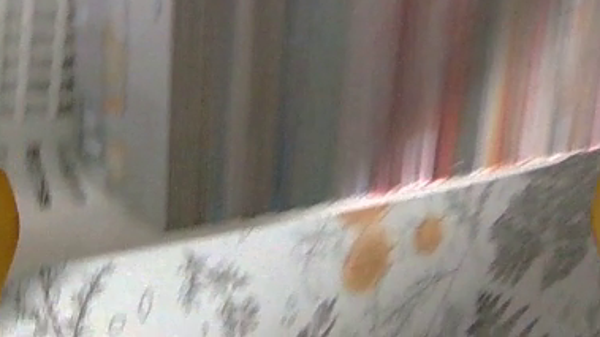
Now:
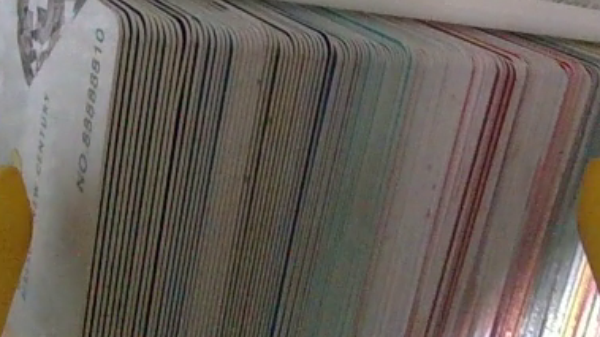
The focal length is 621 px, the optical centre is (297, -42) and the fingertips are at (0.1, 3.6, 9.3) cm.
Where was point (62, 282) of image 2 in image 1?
[151, 82]
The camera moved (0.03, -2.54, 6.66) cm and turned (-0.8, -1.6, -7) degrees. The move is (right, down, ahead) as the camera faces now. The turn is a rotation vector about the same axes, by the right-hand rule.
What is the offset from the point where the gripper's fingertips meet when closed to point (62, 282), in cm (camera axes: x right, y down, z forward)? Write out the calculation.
Match in image 1: (151, 82)
Lens distortion: small
Without the rotation = (151, 82) rotated by (0.8, 1.6, 7) degrees = (156, 55)
Parallax in y = 55 - 282 = -227 px
Pixels from centre = 55 - (-42) = 97 px
Depth = (focal length * move down - pixels from centre * move ahead) / parallax = (621 * (-2.54) - 97 * 6.66) / (-227) = (-1577.34 - 646.02) / (-227) = -2223.36 / (-227) = 9.8 cm
Right of the camera = (x - centre x) * depth / focal length = (62 - 297) * 9.8 / 621 = -3.7 cm
Down from the camera = (y - centre y) * depth / focal length = (282 - (-42)) * 9.8 / 621 = 5.1 cm
Offset = (right, down, depth) - fingertips = (-3.7, 5.1, 9.8) - (0.1, 3.6, 9.3) = (-3.8, 1.5, 0.5) cm
Between the fingers? maybe
